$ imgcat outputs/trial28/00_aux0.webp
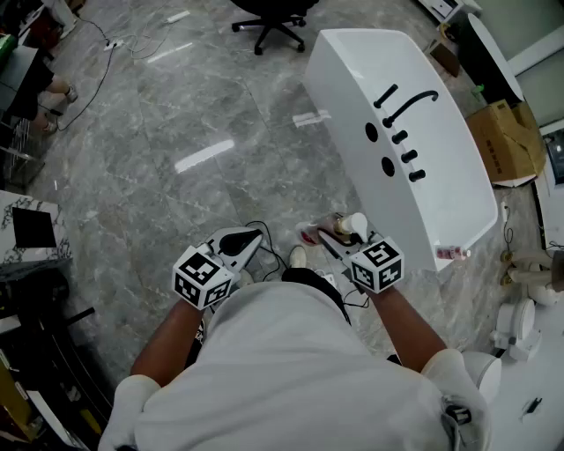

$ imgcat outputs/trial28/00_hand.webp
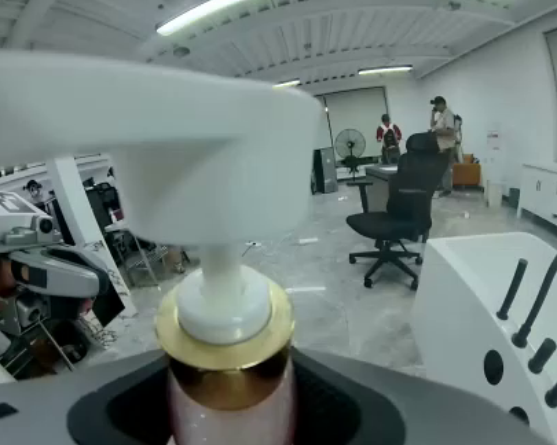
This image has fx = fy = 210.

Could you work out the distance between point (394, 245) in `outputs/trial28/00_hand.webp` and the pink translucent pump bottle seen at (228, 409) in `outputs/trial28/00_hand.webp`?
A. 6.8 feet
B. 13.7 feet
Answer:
A.
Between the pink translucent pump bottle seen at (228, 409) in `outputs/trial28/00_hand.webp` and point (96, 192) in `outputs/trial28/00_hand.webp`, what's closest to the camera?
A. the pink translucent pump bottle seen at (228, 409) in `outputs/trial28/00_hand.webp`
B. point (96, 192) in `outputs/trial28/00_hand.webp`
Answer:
A.
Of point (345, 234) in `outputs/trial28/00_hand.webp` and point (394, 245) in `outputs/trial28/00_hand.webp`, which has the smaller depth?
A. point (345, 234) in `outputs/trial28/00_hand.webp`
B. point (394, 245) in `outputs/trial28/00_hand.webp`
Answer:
B.
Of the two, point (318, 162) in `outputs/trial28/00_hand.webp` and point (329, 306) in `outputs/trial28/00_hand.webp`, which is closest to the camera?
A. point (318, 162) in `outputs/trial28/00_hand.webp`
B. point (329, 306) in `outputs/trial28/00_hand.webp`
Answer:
B.
